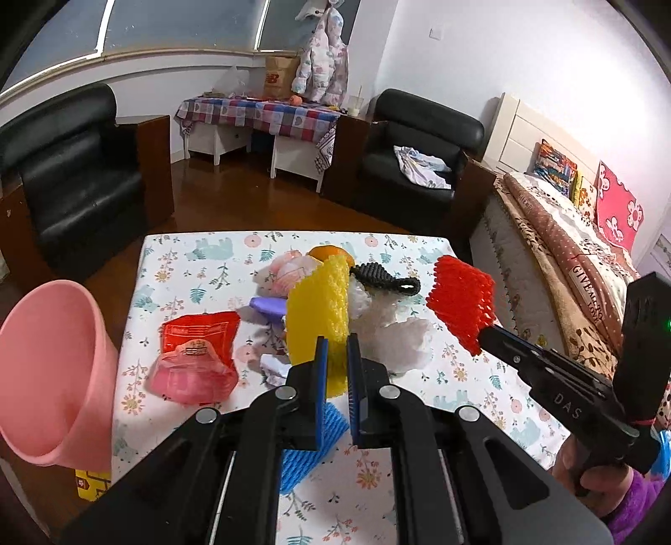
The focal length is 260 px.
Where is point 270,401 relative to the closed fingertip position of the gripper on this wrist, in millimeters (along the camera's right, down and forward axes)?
(-20, 4, -58)

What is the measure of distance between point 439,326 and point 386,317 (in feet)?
0.324

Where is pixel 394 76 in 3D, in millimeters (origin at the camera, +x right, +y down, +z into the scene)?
(433, -1495, 1478)

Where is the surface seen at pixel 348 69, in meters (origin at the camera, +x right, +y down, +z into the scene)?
(0.089, -1.520, 1.453)

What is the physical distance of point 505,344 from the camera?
5.97 inches

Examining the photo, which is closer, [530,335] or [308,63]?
[530,335]

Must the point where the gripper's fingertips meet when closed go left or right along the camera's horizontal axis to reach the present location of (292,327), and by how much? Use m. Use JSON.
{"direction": "left", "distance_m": 0.027}

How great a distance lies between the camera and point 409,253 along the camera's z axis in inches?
16.57

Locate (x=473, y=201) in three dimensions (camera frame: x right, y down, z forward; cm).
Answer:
(73.0, -39.6, 119.9)

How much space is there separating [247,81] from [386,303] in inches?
104.93

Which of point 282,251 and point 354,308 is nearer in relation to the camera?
point 354,308

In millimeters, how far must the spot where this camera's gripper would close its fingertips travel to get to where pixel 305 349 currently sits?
23

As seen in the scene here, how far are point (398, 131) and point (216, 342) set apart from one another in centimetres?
174.0

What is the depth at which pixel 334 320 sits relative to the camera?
14.3 cm

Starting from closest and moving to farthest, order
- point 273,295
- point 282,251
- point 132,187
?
point 273,295 → point 282,251 → point 132,187

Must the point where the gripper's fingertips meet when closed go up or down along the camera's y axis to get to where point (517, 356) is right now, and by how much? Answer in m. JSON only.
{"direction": "down", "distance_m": 0.021}

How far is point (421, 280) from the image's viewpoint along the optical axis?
38.1 centimetres

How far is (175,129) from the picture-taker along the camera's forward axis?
148.4 cm

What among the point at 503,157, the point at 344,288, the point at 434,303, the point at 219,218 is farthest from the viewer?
the point at 503,157

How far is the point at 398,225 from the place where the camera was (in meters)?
1.441

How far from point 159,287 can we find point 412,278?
0.965 ft

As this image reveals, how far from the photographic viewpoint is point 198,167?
1.640 metres

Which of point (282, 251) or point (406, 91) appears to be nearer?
point (282, 251)

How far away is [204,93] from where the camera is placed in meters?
1.501

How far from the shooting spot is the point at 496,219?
1029mm

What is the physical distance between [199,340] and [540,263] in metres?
0.828

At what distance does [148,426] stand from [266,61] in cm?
206.8
